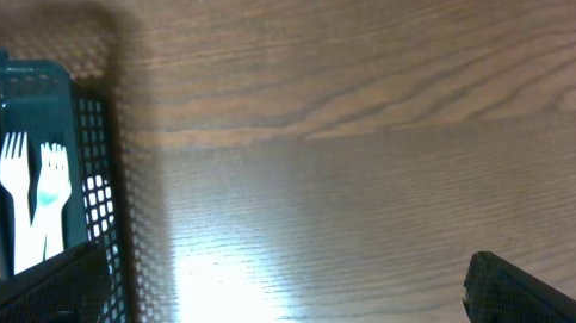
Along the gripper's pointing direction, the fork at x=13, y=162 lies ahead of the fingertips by 228 mm.
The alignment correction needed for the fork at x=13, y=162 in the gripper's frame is 243 mm left and 93 mm down.
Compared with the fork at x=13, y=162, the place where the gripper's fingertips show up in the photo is lower.
